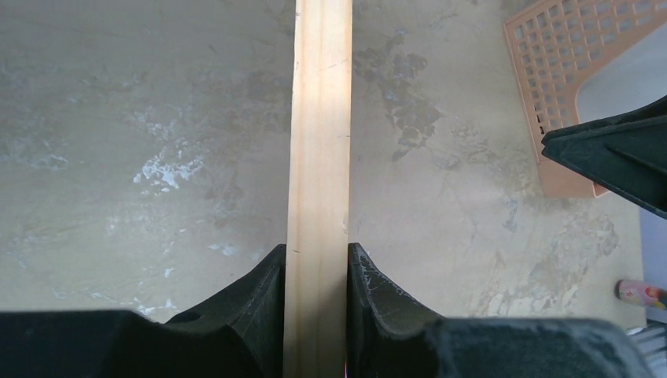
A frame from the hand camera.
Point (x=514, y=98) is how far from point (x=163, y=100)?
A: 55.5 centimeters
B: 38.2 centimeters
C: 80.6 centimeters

A

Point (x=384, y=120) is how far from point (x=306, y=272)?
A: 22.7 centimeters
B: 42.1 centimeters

B

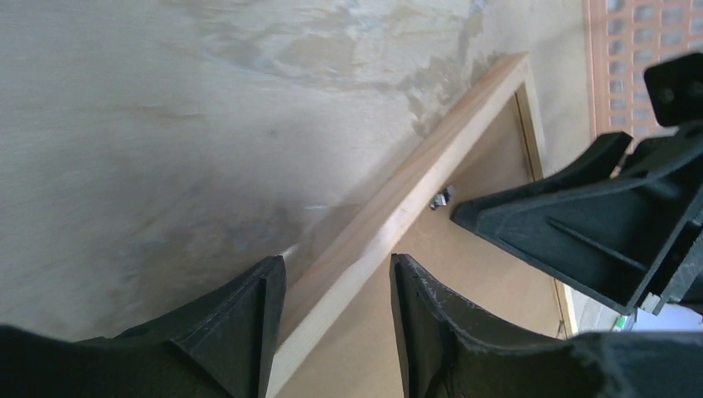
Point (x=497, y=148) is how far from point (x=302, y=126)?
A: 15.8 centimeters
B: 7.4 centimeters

A

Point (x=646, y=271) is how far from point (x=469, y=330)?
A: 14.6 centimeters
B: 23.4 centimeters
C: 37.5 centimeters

A

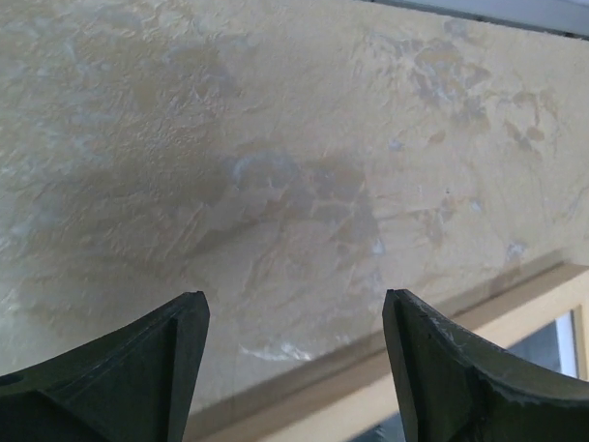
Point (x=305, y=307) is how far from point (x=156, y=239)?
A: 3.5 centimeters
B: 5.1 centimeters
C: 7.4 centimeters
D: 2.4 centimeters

C

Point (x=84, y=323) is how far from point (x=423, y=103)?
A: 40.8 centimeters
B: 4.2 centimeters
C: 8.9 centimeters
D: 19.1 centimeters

D

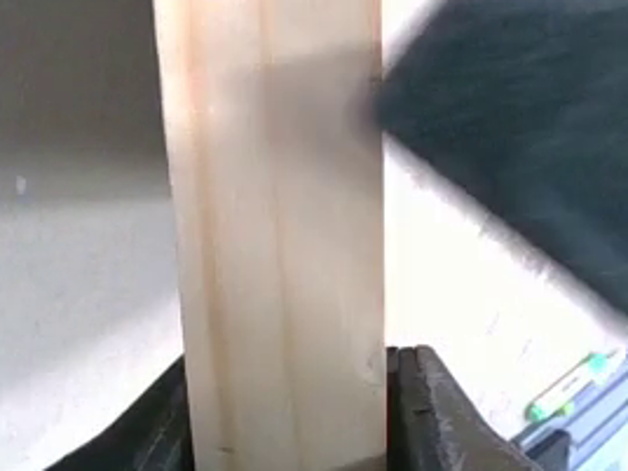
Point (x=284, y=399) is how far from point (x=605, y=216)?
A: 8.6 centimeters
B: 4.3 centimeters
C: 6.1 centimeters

B

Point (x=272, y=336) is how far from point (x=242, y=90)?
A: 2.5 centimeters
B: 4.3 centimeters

A

